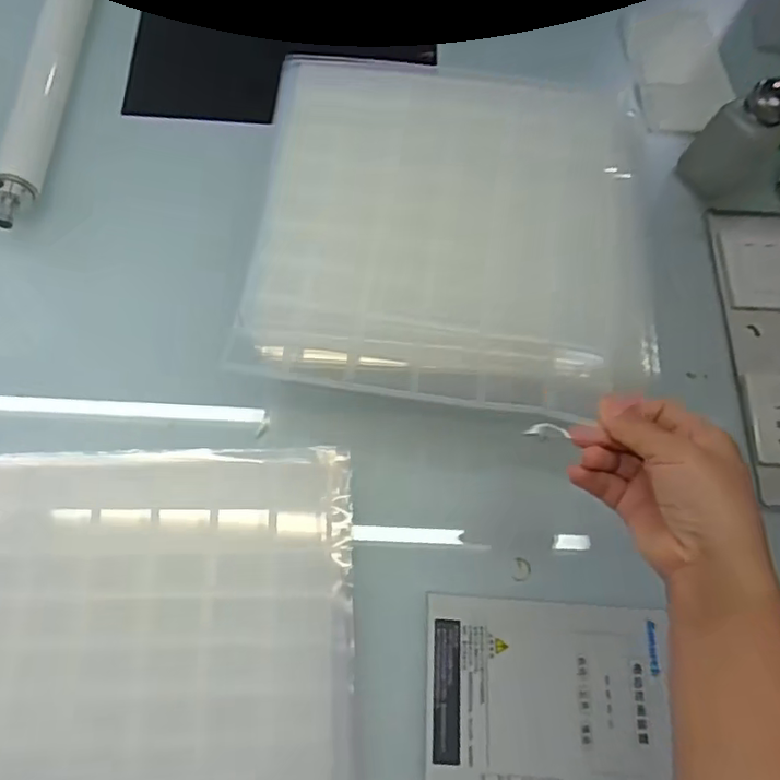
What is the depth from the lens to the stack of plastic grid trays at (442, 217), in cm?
48.4
